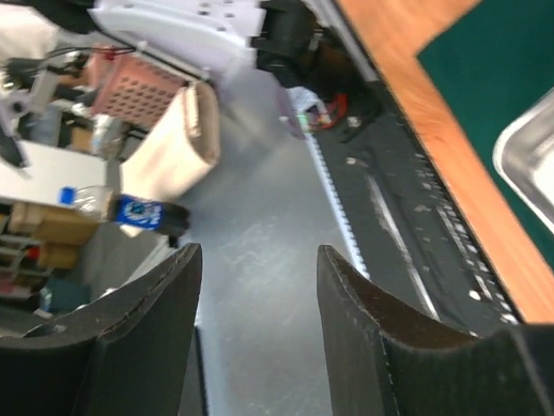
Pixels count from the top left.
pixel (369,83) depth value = 21 in
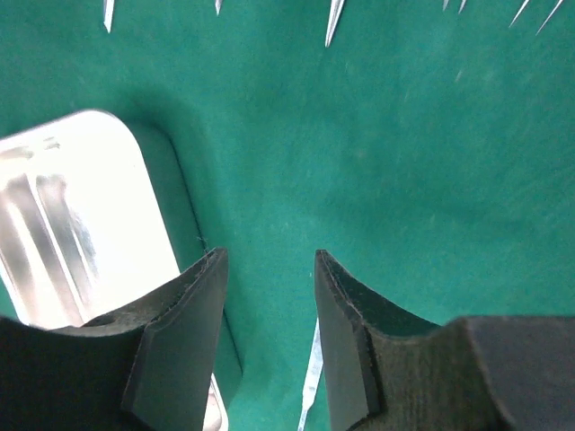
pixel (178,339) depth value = 3 in
